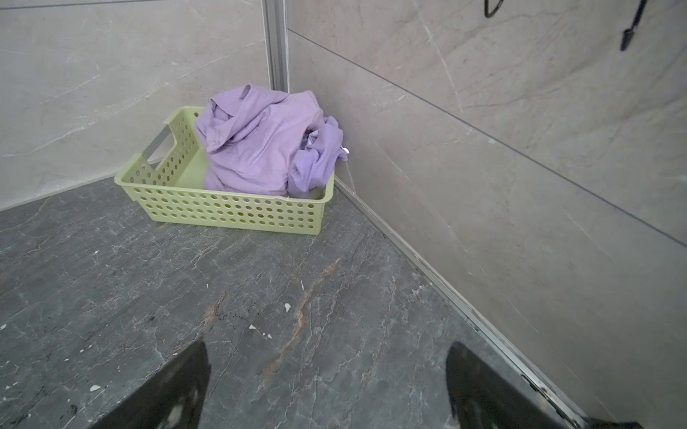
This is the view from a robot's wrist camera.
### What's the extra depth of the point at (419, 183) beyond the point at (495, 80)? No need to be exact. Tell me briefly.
The gap is 126 mm.

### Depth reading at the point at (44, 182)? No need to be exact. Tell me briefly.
Somewhere near 422 mm.

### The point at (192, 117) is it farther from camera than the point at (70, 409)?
yes

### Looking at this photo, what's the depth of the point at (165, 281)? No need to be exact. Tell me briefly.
Maybe 329 mm.

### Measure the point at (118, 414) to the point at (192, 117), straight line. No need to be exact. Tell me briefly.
Estimated: 510 mm.

